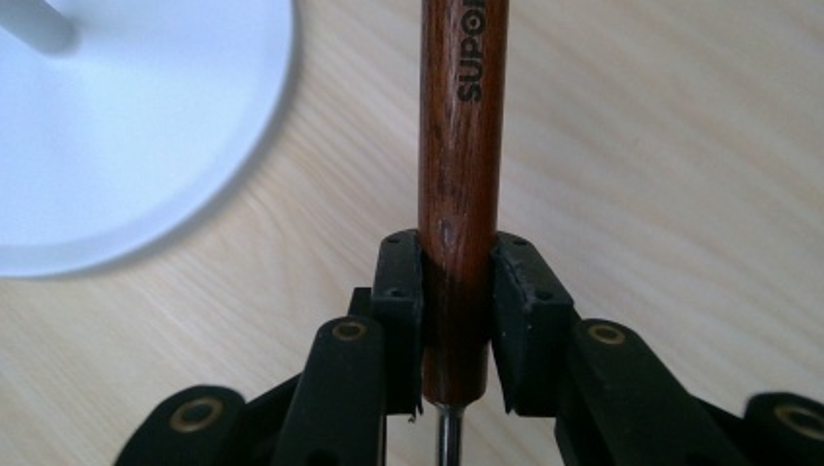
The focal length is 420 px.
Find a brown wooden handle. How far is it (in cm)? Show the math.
Location: (465, 24)
Edge pixels: (417, 199), (497, 203)
Span in the image = √((497 - 417)² + (203 - 199)²) = 80 px
True span ≈ 1.6 cm
Distance = focal length · true span / span in the image = 420 · 1.6 / 80 = 8.4 cm
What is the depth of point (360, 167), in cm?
18.4
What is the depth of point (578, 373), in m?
0.064
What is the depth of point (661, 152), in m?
0.183
